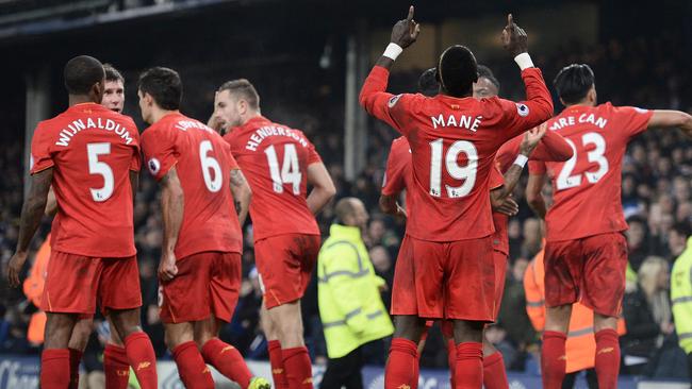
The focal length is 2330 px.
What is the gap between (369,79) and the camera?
43.3ft

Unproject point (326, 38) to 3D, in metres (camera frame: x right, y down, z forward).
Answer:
(-0.36, -2.84, 42.47)

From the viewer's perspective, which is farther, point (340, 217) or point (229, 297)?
point (340, 217)

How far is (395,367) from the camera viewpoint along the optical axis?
505 inches

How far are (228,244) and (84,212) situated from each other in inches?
58.6

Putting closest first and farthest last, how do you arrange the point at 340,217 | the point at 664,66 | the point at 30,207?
the point at 30,207
the point at 340,217
the point at 664,66

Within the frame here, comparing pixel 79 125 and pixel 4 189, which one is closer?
pixel 79 125

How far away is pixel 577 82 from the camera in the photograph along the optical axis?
16156mm

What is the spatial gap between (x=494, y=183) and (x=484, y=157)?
1934 mm

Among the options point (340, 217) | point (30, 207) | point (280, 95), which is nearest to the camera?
point (30, 207)

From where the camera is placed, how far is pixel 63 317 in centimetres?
1395

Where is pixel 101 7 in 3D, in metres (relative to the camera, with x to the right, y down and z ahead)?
(-4.31, -3.30, 41.12)

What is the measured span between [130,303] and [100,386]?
942 cm

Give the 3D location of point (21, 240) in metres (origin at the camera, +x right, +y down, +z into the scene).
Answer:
(-1.95, 0.28, 14.01)

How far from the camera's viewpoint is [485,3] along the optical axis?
3806cm

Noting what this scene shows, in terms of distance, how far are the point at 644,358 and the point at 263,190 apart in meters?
7.27

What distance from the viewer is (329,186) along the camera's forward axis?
17.4 meters

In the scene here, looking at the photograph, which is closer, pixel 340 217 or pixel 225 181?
pixel 225 181

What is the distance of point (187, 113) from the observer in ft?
140

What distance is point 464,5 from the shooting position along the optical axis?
38.3m

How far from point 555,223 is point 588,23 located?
67.5 feet

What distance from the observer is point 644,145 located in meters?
30.4

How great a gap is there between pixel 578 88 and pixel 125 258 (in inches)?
146
